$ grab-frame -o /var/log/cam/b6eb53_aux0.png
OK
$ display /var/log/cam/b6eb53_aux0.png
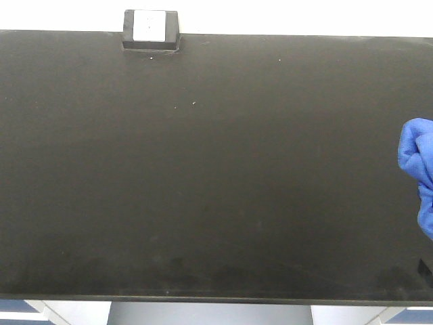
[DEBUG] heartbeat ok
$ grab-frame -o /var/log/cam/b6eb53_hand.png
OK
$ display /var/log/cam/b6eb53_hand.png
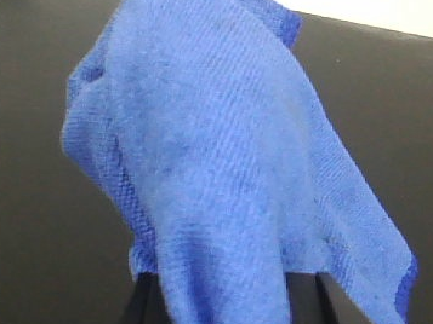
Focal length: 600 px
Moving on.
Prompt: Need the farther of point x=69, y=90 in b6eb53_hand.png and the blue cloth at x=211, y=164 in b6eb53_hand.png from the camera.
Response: point x=69, y=90 in b6eb53_hand.png

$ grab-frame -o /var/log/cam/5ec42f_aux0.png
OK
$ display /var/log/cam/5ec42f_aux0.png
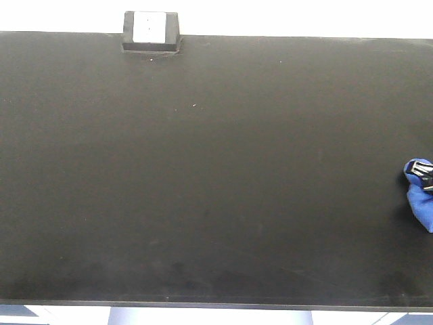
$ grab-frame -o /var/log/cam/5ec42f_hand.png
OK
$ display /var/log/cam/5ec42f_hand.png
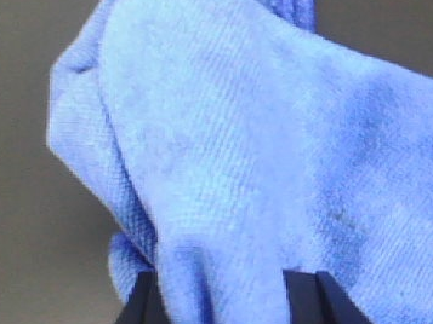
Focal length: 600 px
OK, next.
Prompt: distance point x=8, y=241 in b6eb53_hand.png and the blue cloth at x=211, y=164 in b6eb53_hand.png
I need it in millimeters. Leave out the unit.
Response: 337

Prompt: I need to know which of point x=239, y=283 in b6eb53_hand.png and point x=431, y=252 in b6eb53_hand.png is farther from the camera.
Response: point x=431, y=252 in b6eb53_hand.png

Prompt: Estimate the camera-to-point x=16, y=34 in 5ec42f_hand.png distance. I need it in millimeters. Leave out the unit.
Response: 175

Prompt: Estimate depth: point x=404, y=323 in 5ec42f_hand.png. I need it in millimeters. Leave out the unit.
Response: 141

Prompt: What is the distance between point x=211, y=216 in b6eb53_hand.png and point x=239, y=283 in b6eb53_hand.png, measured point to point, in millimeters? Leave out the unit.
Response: 12

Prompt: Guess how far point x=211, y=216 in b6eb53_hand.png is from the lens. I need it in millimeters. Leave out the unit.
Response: 95

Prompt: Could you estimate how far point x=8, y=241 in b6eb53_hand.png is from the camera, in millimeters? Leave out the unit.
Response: 405

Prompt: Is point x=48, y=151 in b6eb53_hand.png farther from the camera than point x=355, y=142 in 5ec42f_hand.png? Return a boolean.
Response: True

